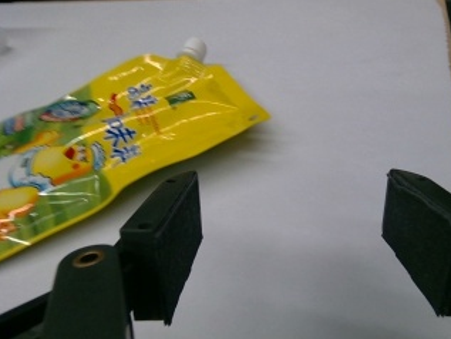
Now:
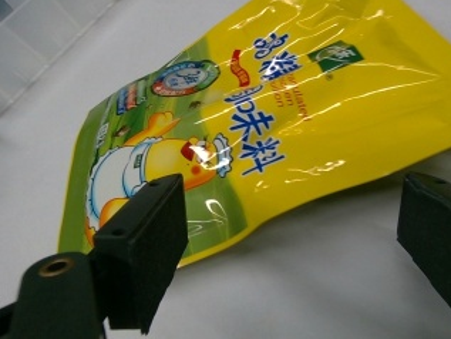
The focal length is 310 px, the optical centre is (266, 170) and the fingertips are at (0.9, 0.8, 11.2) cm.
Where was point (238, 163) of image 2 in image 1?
[109, 160]
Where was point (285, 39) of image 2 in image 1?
[149, 87]
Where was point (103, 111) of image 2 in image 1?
out of view
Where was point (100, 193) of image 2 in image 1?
out of view
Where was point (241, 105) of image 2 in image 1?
[113, 124]
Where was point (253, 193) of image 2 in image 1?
[118, 176]
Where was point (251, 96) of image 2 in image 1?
[120, 118]
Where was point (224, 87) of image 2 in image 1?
[102, 116]
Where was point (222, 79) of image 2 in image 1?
[102, 112]
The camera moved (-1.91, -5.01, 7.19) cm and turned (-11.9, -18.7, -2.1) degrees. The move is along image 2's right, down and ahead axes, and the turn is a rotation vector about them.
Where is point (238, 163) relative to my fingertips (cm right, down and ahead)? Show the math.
Same point in image 1: (109, 160)
Lens distortion: small
With the camera's turn undone = (109, 160) rotated by (11.9, 18.7, 2.1) degrees = (221, 94)
Parallax in y = 94 − 163 = -69 px
Pixels from centre = 94 − 170 = -76 px
Depth = (focal length × move down − pixels from centre × move ahead) / parallax = (310 × (-5.01) − (-76) × 7.19) / (-69) = (-1553.1 − (-546.44)) / (-69) = -1006.66 / (-69) = 14.6 cm
Right of the camera = (x − centre x) × depth / focal length = (238 − 266) × 14.6 / 310 = -1.3 cm
Down from the camera = (y − centre y) × depth / focal length = (163 − 170) × 14.6 / 310 = -0.3 cm
From the fingertips = (right, down, depth) − fingertips = (-1.3, -0.3, 14.6) − (0.9, 0.8, 11.2) = (-2.2, -1.1, 3.4) cm
Between the fingers? no
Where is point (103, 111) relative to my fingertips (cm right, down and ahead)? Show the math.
Same point in image 1: out of view, so can't triangulate
Estimated depth ≈ 22.3 cm
Right of the camera = (x − centre x) × depth / focal length = (103 − 266) × 22.3 / 310 = -11.7 cm
Down from the camera = (y − centre y) × depth / focal length = (111 − 170) × 22.3 / 310 = -4.2 cm
From the fingertips = (right, down, depth) − fingertips = (-11.7, -4.2, 22.3) − (0.9, 0.8, 11.2) = (-12.6, -5.0, 11.1) cm
Between the fingers? no
